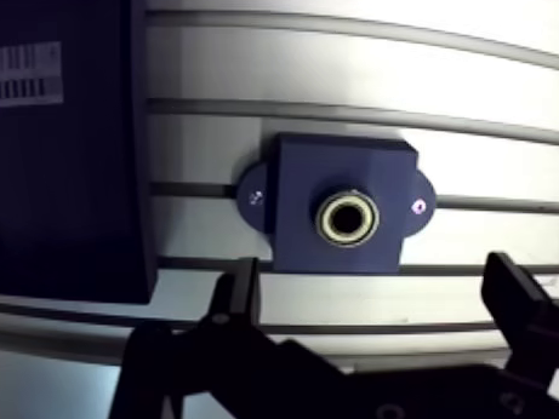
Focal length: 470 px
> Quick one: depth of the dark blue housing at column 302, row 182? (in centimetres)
24.5
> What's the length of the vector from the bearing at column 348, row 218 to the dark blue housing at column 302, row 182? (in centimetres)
3.2
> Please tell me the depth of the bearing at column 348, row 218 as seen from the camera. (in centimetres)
25.1
